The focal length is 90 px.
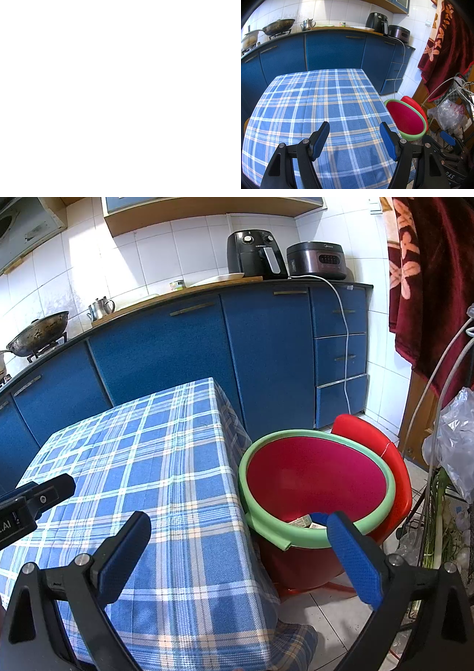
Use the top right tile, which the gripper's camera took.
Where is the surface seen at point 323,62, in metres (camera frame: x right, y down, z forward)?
(-0.243, -0.280, 0.611)

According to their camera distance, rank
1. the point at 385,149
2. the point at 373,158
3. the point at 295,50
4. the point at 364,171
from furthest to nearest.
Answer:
the point at 295,50 → the point at 385,149 → the point at 373,158 → the point at 364,171

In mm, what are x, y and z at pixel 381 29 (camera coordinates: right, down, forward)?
(286, -771, 736)

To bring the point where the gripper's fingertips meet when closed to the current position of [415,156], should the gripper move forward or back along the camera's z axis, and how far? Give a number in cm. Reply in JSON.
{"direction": "back", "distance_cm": 7.3}

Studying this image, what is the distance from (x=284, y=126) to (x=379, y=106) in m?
0.325

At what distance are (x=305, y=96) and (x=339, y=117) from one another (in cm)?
15.6

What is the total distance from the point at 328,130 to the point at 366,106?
21.0cm

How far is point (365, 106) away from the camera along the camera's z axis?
0.302m

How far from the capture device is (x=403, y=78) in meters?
1.226

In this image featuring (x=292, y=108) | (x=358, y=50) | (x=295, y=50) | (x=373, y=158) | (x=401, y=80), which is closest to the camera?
(x=373, y=158)

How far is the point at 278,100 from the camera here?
0.261m

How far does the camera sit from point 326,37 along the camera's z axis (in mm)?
488

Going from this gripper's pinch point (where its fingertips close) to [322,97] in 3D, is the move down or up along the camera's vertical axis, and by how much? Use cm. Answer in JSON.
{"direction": "up", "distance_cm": 4.2}

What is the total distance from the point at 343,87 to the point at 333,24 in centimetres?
96.9

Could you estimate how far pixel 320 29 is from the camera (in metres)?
0.419

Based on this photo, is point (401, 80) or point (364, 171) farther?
point (401, 80)

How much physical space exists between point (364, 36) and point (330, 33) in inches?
10.81

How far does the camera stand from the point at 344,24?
31.16 inches

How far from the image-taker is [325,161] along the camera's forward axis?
158mm

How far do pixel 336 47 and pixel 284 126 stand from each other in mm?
608

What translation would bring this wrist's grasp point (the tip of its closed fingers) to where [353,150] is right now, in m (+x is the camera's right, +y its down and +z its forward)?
(-0.004, 0.087, 0.058)

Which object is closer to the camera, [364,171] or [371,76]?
[364,171]

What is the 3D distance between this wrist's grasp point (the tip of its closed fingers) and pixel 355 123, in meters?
0.122

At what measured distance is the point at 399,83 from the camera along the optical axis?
49.41 inches

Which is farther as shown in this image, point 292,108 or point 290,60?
point 290,60

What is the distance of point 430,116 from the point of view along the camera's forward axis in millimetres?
430

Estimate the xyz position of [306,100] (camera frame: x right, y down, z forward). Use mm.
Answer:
(-172, 4, 286)
